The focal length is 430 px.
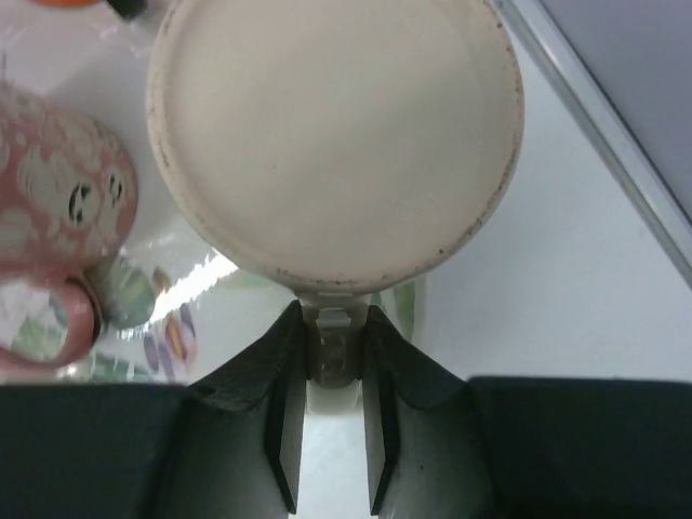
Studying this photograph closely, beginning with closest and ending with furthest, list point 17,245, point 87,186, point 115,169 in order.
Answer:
1. point 17,245
2. point 87,186
3. point 115,169

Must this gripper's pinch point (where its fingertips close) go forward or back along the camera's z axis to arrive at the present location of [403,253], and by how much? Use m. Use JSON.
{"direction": "back", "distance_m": 0.057}

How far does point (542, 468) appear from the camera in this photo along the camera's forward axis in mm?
30

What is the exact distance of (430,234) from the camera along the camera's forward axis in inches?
3.66

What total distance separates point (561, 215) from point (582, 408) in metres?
0.218

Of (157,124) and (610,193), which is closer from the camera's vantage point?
(157,124)

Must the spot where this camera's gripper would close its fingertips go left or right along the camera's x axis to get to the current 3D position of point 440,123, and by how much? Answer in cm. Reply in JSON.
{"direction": "right", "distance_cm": 2.4}

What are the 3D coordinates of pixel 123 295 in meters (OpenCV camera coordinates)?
(-0.117, 0.020, 0.226)

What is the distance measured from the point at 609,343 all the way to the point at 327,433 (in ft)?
0.529

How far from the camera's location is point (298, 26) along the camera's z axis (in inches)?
3.67

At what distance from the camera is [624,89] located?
0.765ft

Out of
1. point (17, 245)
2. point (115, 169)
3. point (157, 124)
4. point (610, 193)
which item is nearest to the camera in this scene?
point (157, 124)

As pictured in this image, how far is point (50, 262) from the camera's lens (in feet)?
0.575

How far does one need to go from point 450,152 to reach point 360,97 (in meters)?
0.023

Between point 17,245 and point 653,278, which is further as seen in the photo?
point 653,278

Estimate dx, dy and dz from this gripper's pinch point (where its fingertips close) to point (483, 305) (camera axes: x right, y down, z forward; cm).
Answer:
(7.8, 0.7, 7.9)

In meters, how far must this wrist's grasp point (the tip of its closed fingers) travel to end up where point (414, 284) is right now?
0.084

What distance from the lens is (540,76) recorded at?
0.725ft

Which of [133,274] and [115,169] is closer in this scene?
[115,169]

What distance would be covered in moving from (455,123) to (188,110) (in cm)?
5.8

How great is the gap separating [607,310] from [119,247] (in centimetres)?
26.3

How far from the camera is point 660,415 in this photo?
0.032 meters

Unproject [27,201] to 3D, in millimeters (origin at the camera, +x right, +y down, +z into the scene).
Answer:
(-110, -20, 146)

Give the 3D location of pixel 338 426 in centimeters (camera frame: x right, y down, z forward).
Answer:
(-0.3, 9.2, 23.3)

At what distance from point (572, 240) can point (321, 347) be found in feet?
0.546

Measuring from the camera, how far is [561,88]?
0.224 metres

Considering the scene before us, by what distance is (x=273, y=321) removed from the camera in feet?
0.744
